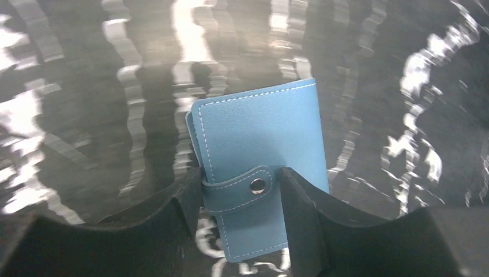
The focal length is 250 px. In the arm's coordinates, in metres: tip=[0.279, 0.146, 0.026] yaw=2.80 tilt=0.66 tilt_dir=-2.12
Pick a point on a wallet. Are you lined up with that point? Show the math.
Wallet: at (255, 131)
Going straight down, the gripper lands at: (241, 173)
Error right in the image: about 0.007 m
Error up in the image: about 0.026 m
Image right, in the arm's axes = (cos(yaw), sin(yaw)) = (cos(2.80), sin(2.80)) = (-0.942, 0.335)
Image up, in the arm's axes = (-sin(yaw), cos(yaw)) = (-0.335, -0.942)
Move = error right * image right + error up * image up = 0.007 * (-0.942, 0.335) + 0.026 * (-0.335, -0.942) = (-0.015, -0.022) m
Target = tip + move = (0.279, 0.146) + (-0.015, -0.022) = (0.264, 0.124) m
Distance to move = sqrt((-0.015)^2 + (-0.022)^2) = 0.027 m
Lined up (within 0.02 m)? 0.027 >= 0.02, so no
